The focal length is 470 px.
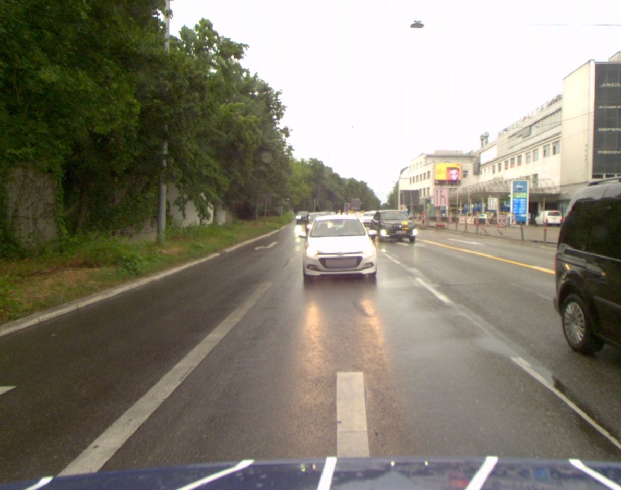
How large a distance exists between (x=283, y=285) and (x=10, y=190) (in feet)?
26.6

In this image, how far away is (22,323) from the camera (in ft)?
25.6

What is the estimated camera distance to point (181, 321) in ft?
26.2

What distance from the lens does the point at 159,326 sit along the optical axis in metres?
7.65

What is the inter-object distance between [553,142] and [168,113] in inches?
2471

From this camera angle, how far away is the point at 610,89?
51.0m

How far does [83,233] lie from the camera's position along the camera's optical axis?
18.1m

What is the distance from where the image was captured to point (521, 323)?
22.3ft

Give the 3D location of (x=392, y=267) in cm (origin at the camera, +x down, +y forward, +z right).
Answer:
(62, 1372, 243)

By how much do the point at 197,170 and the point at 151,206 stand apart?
5.31m

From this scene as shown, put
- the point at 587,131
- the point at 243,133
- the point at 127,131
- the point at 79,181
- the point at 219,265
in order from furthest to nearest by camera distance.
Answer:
the point at 587,131
the point at 243,133
the point at 79,181
the point at 219,265
the point at 127,131

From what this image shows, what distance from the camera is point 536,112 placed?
71146 mm

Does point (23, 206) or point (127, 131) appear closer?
point (23, 206)

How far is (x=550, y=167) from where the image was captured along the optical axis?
214ft

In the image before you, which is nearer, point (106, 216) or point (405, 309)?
point (405, 309)

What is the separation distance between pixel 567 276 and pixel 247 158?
25.3 m

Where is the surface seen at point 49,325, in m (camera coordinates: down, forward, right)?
(1.27, 7.94, -4.16)

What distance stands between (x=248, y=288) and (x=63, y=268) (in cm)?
521

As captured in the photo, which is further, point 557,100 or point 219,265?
point 557,100

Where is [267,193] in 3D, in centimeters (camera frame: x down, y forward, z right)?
(-509, 4590, -401)

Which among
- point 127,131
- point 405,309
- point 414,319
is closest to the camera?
point 414,319

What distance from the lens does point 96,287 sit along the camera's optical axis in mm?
10700

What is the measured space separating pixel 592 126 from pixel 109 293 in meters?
56.9
